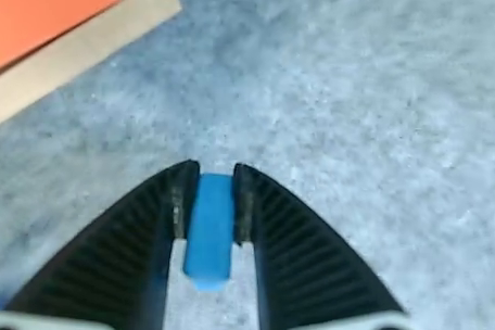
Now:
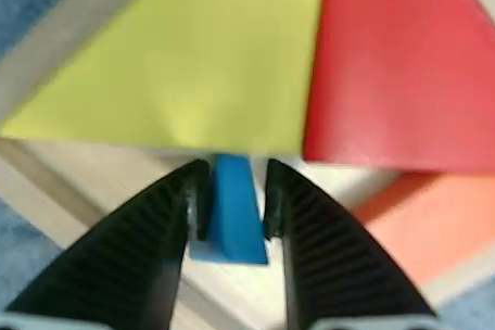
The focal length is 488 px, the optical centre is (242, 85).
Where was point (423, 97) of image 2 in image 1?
out of view
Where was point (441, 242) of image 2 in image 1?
out of view
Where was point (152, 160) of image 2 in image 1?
out of view
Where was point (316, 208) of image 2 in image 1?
on the gripper
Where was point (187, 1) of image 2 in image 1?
out of view
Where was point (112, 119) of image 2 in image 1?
out of view
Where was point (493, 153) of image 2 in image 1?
out of view
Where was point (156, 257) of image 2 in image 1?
on the gripper
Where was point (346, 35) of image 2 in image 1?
out of view
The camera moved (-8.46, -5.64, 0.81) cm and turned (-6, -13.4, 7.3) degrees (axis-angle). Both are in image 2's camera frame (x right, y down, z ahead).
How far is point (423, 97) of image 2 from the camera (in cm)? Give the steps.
Same point in image 1: out of view, so can't triangulate
Depth ≈ 10.3 cm
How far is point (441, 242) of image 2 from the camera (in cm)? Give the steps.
Same point in image 1: out of view, so can't triangulate
Depth ≈ 11.9 cm
